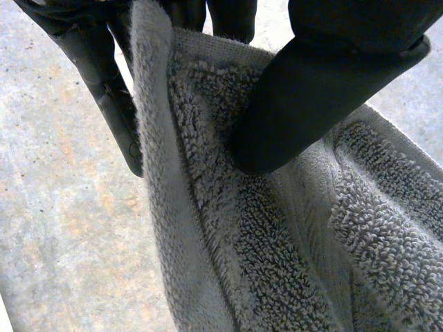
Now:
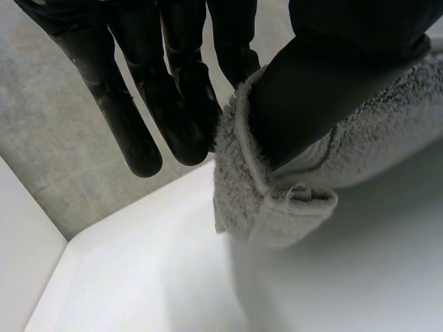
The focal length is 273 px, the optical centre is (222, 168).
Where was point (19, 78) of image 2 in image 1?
[56, 253]
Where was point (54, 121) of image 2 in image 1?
[77, 294]
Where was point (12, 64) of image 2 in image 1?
[54, 241]
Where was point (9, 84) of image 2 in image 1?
[46, 259]
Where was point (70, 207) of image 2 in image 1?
out of view
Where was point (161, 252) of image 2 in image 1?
out of view
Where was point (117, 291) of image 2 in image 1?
out of view
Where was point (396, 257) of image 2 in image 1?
out of view
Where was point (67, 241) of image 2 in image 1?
out of view
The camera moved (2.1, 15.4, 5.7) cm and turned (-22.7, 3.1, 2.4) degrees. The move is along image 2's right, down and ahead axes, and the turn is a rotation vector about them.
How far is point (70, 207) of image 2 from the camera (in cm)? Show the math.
Match in image 1: out of view, so can't triangulate
Depth ≈ 66.3 cm
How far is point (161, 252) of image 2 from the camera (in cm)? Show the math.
Match in image 1: out of view, so can't triangulate
Depth ≈ 40.7 cm
